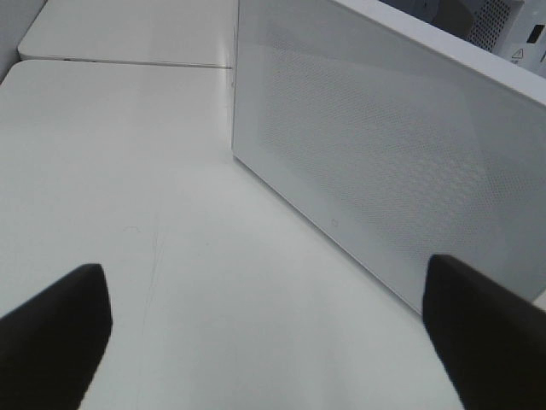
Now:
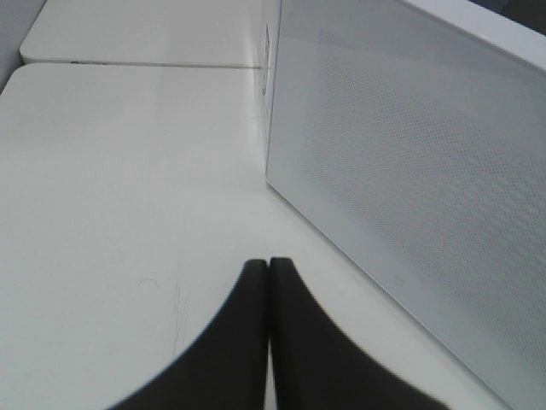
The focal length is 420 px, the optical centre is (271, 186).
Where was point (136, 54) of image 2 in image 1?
[122, 54]
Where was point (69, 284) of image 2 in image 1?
[64, 230]
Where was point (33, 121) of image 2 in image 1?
[31, 106]
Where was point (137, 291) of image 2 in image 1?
[121, 236]
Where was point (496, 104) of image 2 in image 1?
[382, 68]
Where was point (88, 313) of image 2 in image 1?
[80, 252]
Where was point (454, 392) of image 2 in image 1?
[375, 308]
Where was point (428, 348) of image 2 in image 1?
[357, 278]
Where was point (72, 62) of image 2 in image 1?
[64, 60]
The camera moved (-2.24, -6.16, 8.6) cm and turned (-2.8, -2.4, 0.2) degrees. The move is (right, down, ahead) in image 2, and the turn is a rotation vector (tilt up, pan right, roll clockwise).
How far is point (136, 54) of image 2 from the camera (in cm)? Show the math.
In image 1: (122, 54)
Lens distortion: small
Corrected for the turn = (122, 54) rotated by (2.8, 2.4, -0.2) degrees = (139, 34)
Disparity in y = 34 − 54 = -20 px
Pixels from centre = 34 − 186 = -152 px
Depth = (focal length × move down − pixels from centre × move ahead) ÷ disparity = (420 × (-6.16) − (-152) × 8.6) ÷ (-20) = (-2587.2 − (-1307.2)) ÷ (-20) = -1280 ÷ (-20) = 64.0 cm
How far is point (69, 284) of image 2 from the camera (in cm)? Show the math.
In image 1: (64, 230)
Lens distortion: small
Corrected for the turn = (64, 230) rotated by (2.8, 2.4, -0.2) degrees = (86, 209)
Disparity in y = 209 − 284 = -75 px
Pixels from centre = 209 − 186 = 23 px
Depth = (focal length × move down − pixels from centre × move ahead) ÷ disparity = (420 × (-6.16) − 23 × 8.6) ÷ (-75) = (-2587.2 − 197.8) ÷ (-75) = -2785 ÷ (-75) = 37.1 cm
